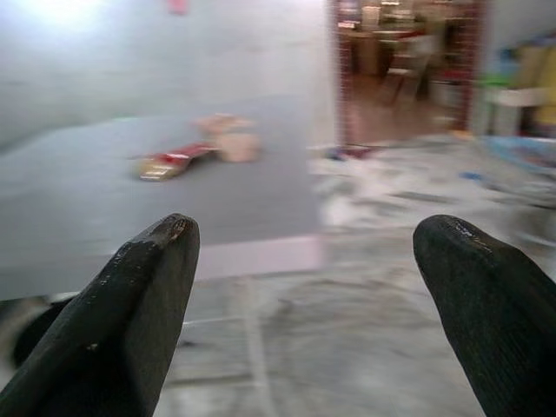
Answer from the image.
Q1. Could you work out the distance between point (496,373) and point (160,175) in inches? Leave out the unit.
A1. 20.7

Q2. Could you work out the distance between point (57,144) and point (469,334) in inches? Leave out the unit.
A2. 41.0

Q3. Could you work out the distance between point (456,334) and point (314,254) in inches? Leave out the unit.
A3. 10.3

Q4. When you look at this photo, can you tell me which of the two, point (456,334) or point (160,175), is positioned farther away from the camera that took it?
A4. point (160,175)

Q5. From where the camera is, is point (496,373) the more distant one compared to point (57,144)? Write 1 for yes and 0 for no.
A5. 0

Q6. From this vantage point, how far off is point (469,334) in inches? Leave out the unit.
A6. 3.0

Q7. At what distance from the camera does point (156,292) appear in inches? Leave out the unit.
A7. 2.6

